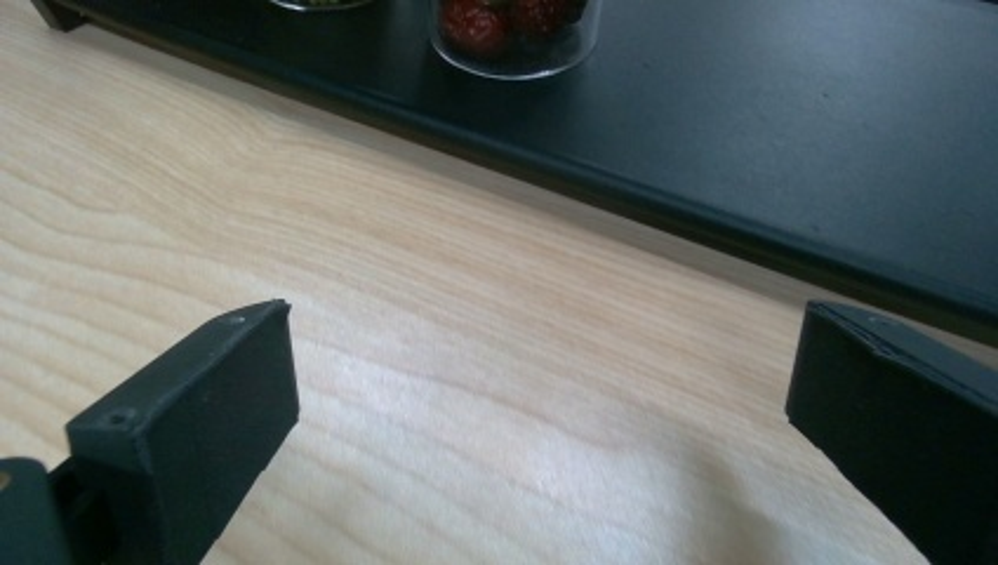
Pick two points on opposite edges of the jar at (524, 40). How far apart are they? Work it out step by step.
Physical size ≈ 5.9 cm
Edges: (431, 40), (594, 40)
Apparent size = 594 − 431 = 163 px
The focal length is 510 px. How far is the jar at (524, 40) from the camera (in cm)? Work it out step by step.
Distance from the camera = focal length × physical size / apparent size = 510 × 5.9 / 163 = 18.5 cm
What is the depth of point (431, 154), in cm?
16.7
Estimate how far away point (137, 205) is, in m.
0.152
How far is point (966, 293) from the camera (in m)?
0.120
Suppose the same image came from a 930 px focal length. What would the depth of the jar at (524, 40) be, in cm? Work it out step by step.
Distance from the camera = focal length × physical size / apparent size = 930 × 5.9 / 163 = 33.7 cm
